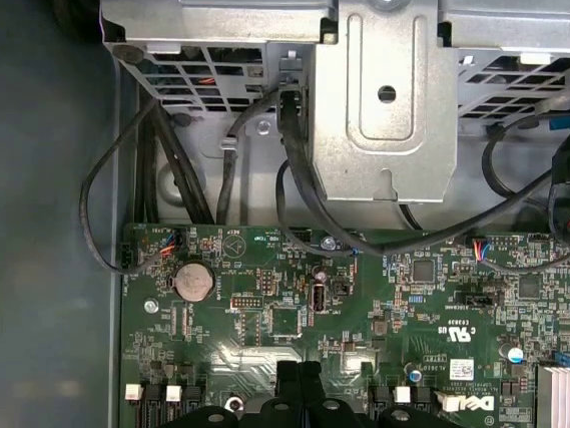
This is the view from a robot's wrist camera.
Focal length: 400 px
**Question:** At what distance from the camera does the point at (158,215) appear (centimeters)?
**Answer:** It's about 22.9 centimeters away.

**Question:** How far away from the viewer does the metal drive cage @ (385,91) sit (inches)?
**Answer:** It's about 5.5 inches away.

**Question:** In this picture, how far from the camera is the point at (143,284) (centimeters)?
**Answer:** 21.1 centimeters.

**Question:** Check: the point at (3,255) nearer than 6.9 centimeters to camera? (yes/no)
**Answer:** no

